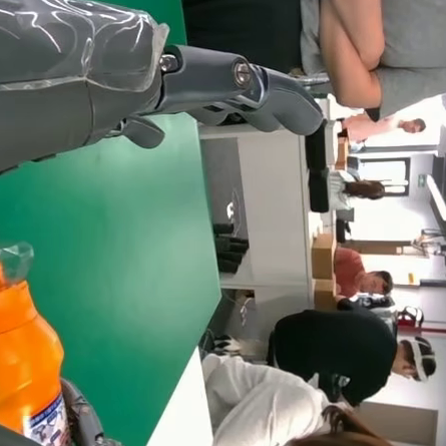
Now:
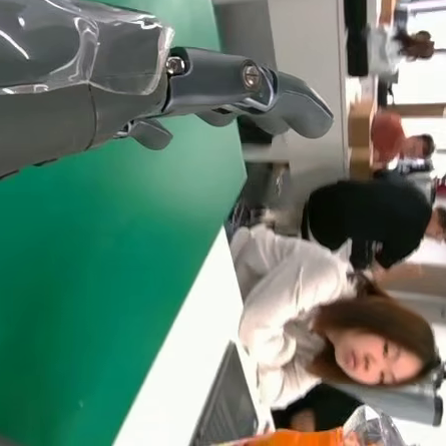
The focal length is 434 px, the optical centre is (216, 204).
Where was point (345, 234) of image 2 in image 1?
[311, 367]
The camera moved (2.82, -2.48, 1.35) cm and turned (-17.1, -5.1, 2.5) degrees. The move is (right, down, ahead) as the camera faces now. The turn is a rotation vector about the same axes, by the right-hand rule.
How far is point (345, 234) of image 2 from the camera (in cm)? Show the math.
Match in image 1: (311, 367)
Lens distortion: small
With the camera's turn undone = (311, 367) rotated by (17.1, 5.1, -2.5) degrees = (349, 228)
Disparity in y = 228 - 234 = -6 px, too small to triangulate
Estimated depth ≈ 201.7 cm
